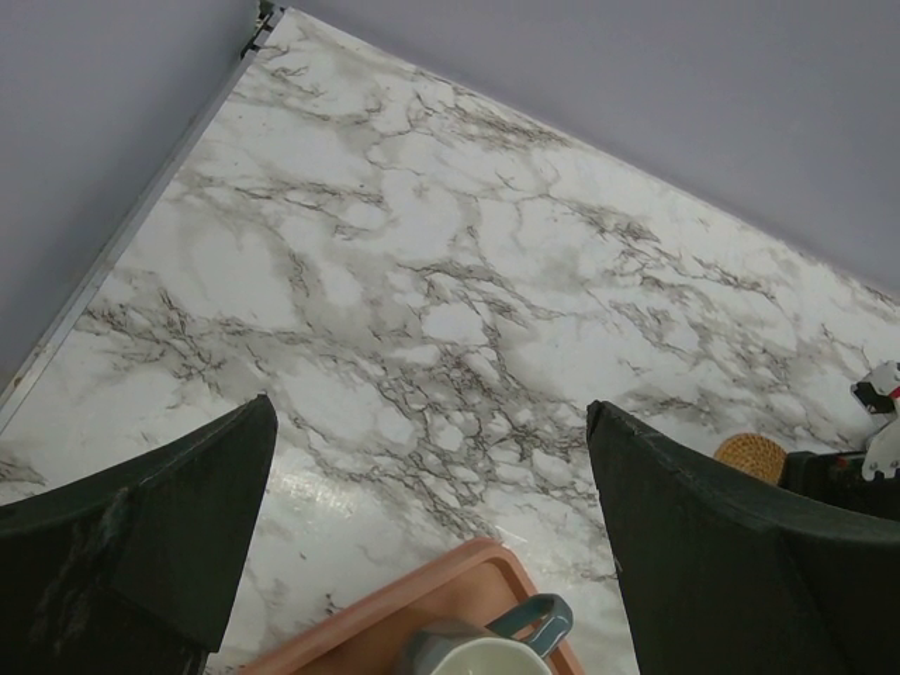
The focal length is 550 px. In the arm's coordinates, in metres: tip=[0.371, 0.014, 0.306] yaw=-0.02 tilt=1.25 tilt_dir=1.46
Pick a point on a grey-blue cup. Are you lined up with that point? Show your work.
Grey-blue cup: at (492, 650)
Going straight down, the gripper lands at: (339, 504)
Gap right in the picture: about 0.075 m
Gap up in the picture: about -0.083 m
Picture right, in the arm's axes = (cos(yaw), sin(yaw)) = (cos(-0.02), sin(-0.02)) = (1.000, -0.020)
Picture up, in the arm's axes = (-sin(yaw), cos(yaw)) = (0.020, 1.000)
Move = gap right * picture right + gap up * picture up = 0.075 * (1.000, -0.020) + (-0.083) * (0.020, 1.000) = (0.073, -0.085) m
Target = tip + move = (0.371, 0.014) + (0.073, -0.085) = (0.444, -0.071) m
Length of the move = sqrt(0.073^2 + (-0.085)^2) = 0.112 m
Lined up (within 0.02 m)? 0.112 >= 0.02, so no
